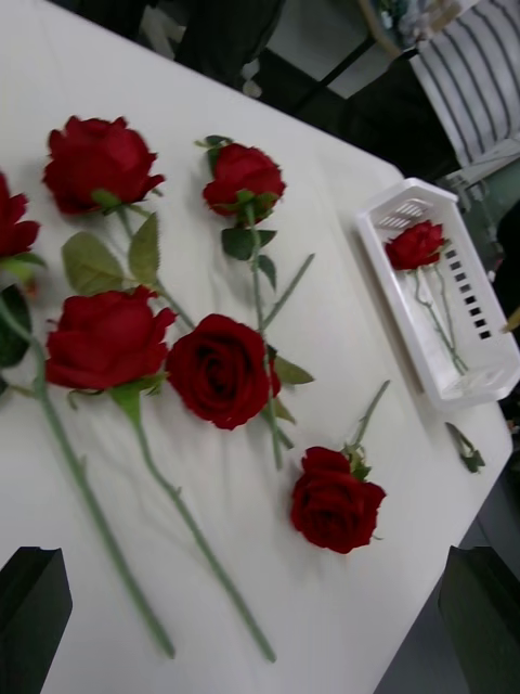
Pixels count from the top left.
Query: Estimate, in the real 3D scene, the distance from pixel [270, 152] to pixel [351, 403]. In millimeters, please. Answer in JSON.
Result: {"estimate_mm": 378}
Query: Camera distance of the red flowers @ [223, 369]? In millimeters, please. Answer in JSON.
Result: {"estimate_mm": 337}
